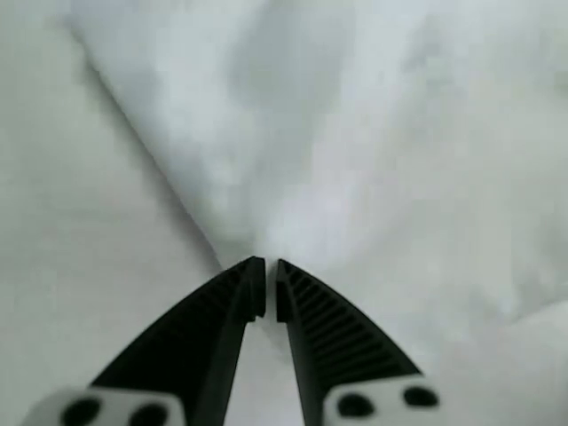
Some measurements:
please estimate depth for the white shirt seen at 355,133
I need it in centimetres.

14.0 centimetres

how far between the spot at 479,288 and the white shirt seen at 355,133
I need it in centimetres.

7.4 centimetres

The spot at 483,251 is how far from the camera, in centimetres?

14.6 centimetres

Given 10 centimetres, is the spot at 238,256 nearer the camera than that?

No

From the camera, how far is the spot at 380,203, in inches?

5.7 inches

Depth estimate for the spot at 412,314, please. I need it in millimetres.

152 millimetres

